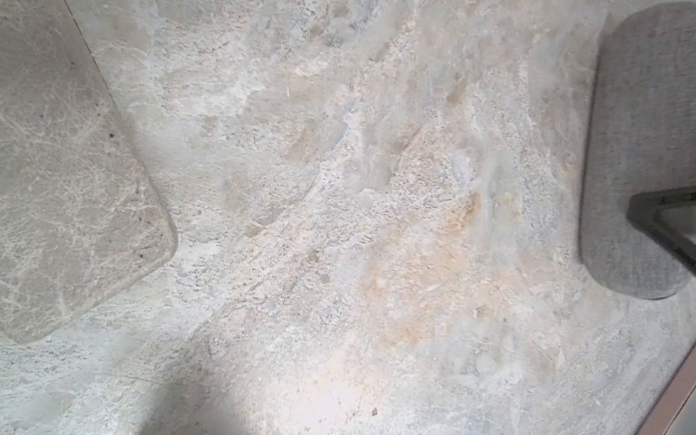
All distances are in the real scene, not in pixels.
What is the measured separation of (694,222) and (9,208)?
1.097ft

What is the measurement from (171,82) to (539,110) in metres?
0.21

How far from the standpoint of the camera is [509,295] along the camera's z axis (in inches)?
11.92

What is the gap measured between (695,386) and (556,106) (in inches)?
10.28

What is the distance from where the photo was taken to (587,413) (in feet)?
1.16

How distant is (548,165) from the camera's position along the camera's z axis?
304 millimetres

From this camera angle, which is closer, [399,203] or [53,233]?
[53,233]

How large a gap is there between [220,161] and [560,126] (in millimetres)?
212

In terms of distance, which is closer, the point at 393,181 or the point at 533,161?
the point at 393,181

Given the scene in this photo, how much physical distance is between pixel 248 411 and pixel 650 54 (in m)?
0.29

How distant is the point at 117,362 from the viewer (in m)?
0.20

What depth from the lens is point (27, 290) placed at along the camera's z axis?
0.500 feet

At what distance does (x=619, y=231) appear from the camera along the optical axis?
0.30 m

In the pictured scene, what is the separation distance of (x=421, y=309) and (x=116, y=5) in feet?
0.67

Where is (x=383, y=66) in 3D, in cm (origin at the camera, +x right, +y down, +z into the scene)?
(1.7, -7.1, 24.1)

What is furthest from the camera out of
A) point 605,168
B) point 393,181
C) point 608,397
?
point 608,397

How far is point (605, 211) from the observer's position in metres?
0.31

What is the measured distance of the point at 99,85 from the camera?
15.6 cm

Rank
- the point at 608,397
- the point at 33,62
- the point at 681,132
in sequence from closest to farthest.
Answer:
1. the point at 33,62
2. the point at 681,132
3. the point at 608,397

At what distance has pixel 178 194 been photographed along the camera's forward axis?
0.664 feet

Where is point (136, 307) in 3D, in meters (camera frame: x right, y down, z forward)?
(-0.092, 0.036, 0.200)

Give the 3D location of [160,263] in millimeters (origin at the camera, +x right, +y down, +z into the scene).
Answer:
(-70, 16, 172)

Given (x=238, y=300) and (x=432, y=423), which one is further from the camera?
(x=432, y=423)
